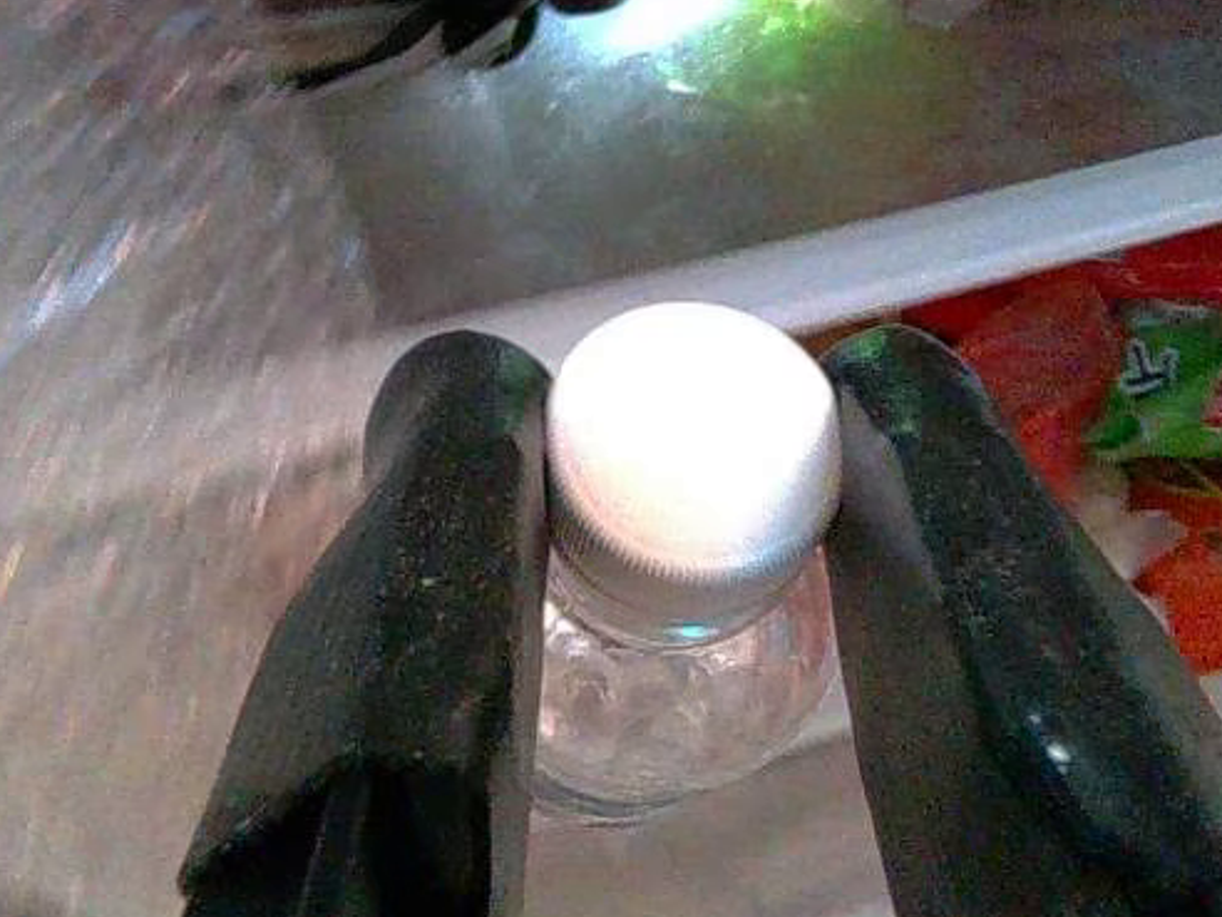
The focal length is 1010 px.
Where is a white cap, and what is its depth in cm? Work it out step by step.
Location: (694, 443)
Edges: (692, 304), (692, 622)
Apparent size = 622 - 304 = 318 px
Real size ≈ 3.0 cm
Distance from the camera = focal length · real size / apparent size = 1010 · 3.0 / 318 = 9.5 cm
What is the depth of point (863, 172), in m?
0.359
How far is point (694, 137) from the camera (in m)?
0.386
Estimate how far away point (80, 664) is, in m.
0.152
